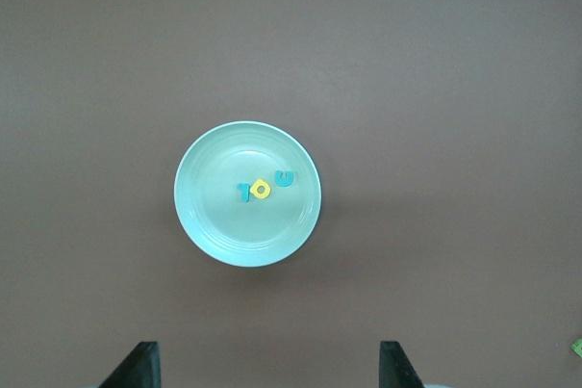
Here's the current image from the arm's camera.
The green plate at x=215, y=224 is how far from the camera?
a) 52.9cm
b) 112.8cm
c) 240.7cm
a) 52.9cm
In this wrist-cam shot, is the green plate at x=215, y=224 on the left or the right side of the fingers?
a) right
b) left
b) left
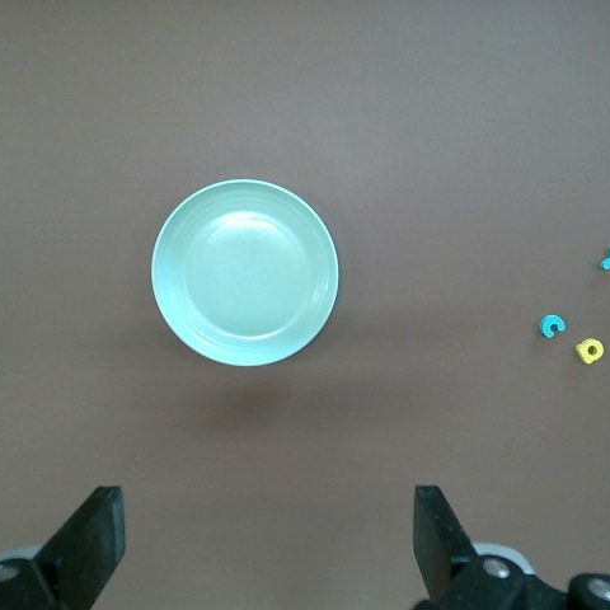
The green plate at x=245, y=272 is how far from the camera?
a) 54.1cm
b) 18.9cm
c) 32.0cm
d) 91.4cm
a) 54.1cm
In this wrist-cam shot, is the green plate at x=245, y=272 on the left or the right side of the fingers?
a) left
b) right
a) left
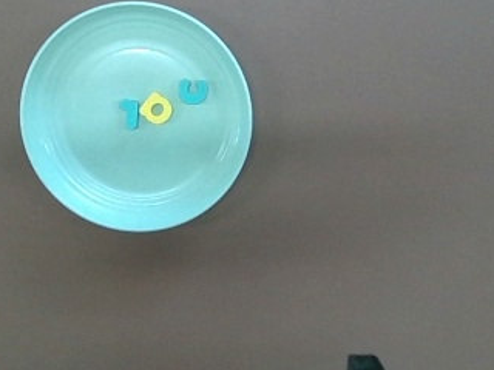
The green plate at x=82, y=167 is how far from the camera?
a) 87.5cm
b) 53.7cm
b) 53.7cm
In this wrist-cam shot, is the green plate at x=82, y=167 on the left or the right side of the fingers?
a) right
b) left
b) left
